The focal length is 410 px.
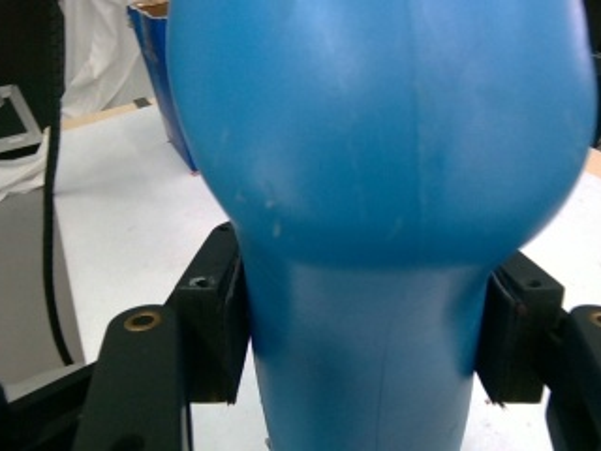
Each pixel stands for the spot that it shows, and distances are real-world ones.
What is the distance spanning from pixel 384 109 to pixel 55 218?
468mm

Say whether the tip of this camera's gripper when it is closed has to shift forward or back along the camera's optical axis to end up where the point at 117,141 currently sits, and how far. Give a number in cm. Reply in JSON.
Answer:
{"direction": "forward", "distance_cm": 42.6}

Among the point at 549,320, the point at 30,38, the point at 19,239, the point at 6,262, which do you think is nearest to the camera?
the point at 549,320

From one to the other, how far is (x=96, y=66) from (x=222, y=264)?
1832mm

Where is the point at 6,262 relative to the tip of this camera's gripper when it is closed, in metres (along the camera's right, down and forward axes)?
(-0.998, 0.114, 1.272)

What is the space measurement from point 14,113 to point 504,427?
2118 millimetres

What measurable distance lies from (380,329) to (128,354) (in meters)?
0.038

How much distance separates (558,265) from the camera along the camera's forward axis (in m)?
0.327

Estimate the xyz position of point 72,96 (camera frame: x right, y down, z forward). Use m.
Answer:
(-0.884, -0.500, 1.595)

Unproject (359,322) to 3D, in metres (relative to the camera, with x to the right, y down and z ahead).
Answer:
(0.009, 0.015, 0.062)

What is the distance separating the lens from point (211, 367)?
0.075 m

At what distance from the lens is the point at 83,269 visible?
0.360m

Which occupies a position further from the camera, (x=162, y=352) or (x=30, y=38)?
(x=30, y=38)

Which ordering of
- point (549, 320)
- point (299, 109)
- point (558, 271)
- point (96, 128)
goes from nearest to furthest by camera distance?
1. point (299, 109)
2. point (549, 320)
3. point (558, 271)
4. point (96, 128)

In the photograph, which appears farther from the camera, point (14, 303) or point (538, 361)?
point (14, 303)

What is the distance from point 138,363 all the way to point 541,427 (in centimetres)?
26.0

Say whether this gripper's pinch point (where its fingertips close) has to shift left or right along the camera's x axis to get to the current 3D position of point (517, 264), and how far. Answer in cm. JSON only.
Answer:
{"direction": "right", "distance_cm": 3.3}

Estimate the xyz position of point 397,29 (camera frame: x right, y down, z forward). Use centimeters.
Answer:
(1.0, -2.0, 4.2)

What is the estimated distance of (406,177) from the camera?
4.6 centimetres

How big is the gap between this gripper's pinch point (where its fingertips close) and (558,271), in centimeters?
29.0

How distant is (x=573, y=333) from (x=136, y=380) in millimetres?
67

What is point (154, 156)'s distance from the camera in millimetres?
500

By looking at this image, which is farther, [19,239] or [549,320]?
[19,239]

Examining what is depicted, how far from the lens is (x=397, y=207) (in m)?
0.047

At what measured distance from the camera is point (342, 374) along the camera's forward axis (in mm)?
70

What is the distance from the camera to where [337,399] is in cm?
7.4

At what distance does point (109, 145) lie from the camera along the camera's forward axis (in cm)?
53.0
